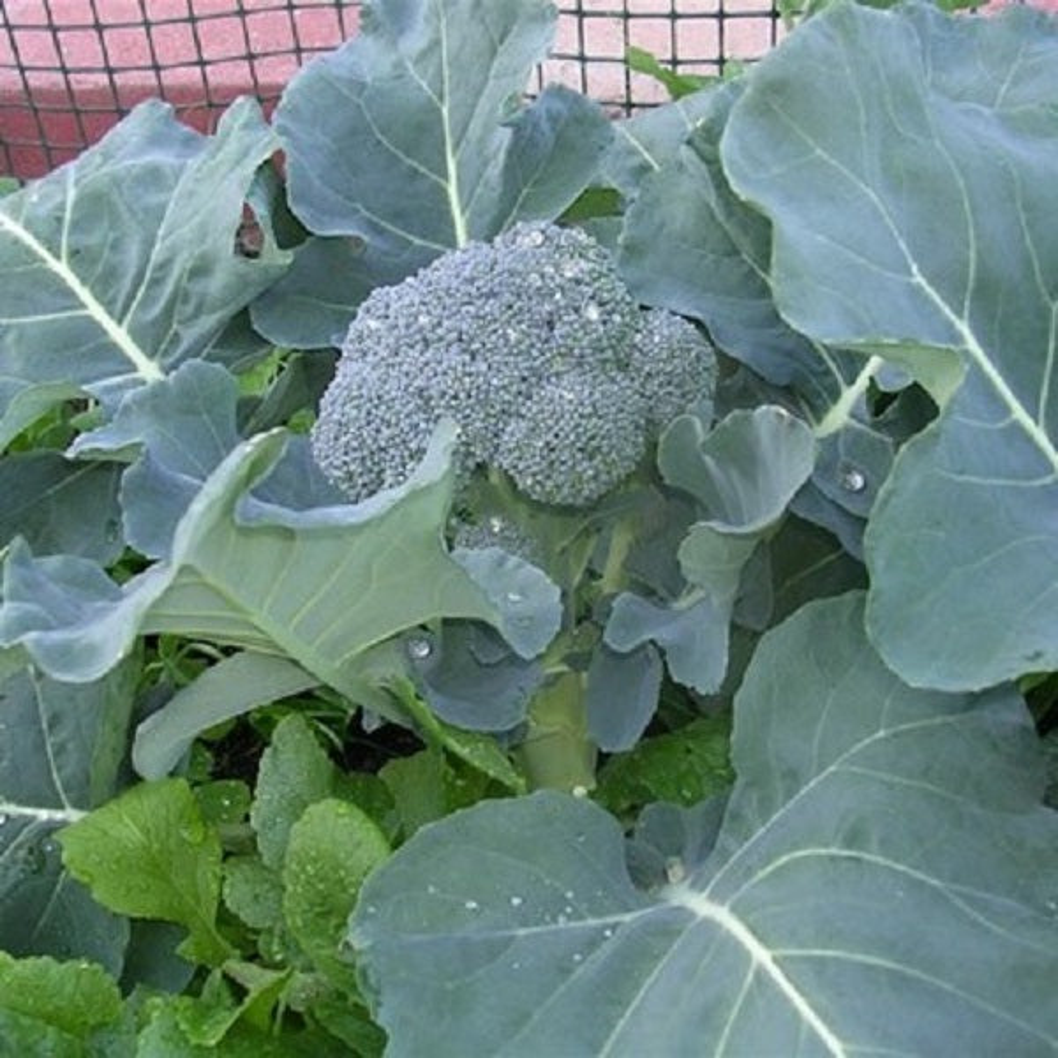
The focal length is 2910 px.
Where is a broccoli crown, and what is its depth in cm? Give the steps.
Pixel: (510, 369)
Edge pixels: (323, 397), (707, 344)
Span in pixels = √((707 − 323)² + (397 − 344)²) = 388 px
True span ≈ 15.3 cm
Depth = focal length × true span ÷ span in pixels = 2910 × 15.3 ÷ 388 = 114.8 cm
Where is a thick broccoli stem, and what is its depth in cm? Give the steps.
Pixel: (559, 739)
Edge pixels: (556, 789), (563, 674)
Span in pixels = √((563 − 556)² + (789 − 674)²) = 115 px
True span ≈ 4.8 cm
Depth = focal length × true span ÷ span in pixels = 2910 × 4.8 ÷ 115 = 121.5 cm
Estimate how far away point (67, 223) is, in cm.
132.6
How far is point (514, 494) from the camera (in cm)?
116.0
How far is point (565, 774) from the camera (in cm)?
122.1
